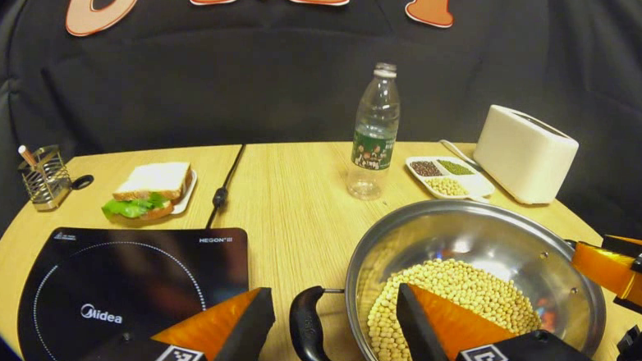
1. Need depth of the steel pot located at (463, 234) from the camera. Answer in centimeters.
About 26.0 cm from the camera.
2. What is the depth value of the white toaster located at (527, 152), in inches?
Estimated at 13.9 in.
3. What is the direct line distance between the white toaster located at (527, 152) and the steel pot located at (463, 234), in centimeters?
About 25.3 cm, straight-line.
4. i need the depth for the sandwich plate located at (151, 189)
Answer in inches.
I'd say 12.6 in.
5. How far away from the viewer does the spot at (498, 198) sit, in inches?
About 15.5 in.
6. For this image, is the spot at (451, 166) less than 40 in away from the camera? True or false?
true
